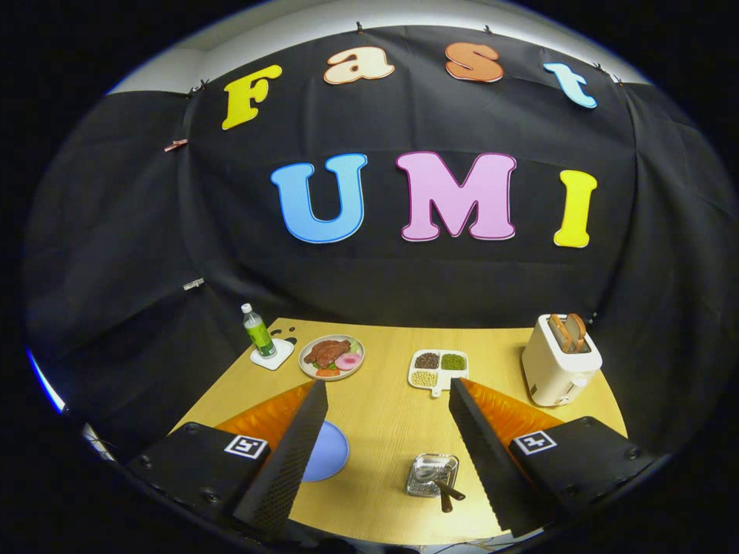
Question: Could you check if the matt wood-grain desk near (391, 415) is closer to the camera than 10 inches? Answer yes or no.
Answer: no

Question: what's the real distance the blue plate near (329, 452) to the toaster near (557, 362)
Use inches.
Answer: 20.0 inches

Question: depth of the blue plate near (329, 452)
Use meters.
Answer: 0.399 meters

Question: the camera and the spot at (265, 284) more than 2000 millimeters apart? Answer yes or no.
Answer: no

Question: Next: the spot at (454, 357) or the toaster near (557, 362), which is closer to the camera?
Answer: the toaster near (557, 362)

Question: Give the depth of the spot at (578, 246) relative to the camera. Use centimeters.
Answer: 61.6 centimeters

